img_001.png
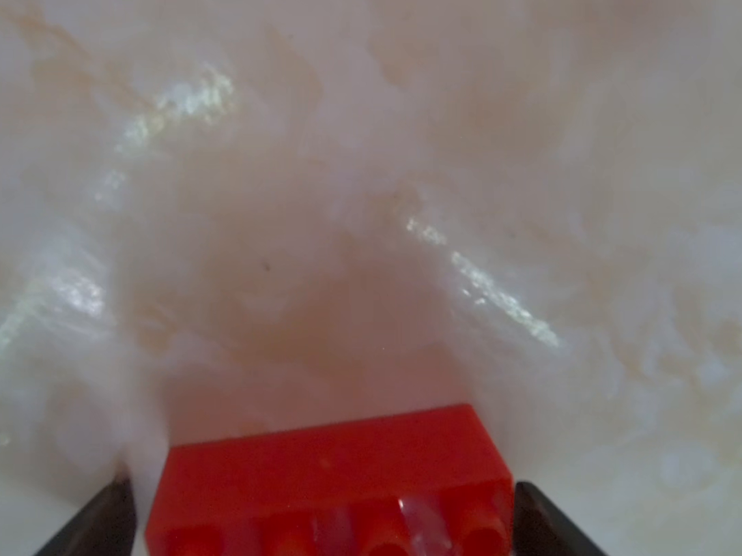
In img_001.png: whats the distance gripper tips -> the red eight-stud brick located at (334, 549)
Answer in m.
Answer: 0.014
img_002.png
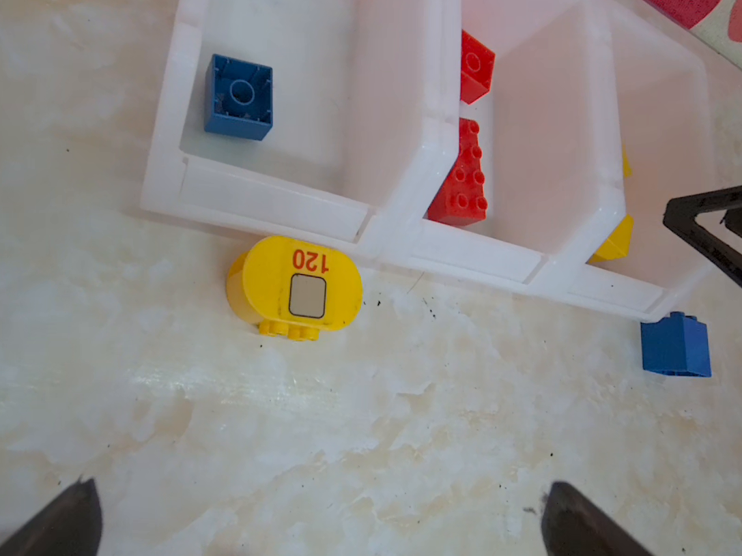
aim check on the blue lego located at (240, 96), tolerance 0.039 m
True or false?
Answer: false
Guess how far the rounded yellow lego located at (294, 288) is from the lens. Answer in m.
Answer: 0.219
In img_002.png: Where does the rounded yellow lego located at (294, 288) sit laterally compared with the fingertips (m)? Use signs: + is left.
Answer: 0.010
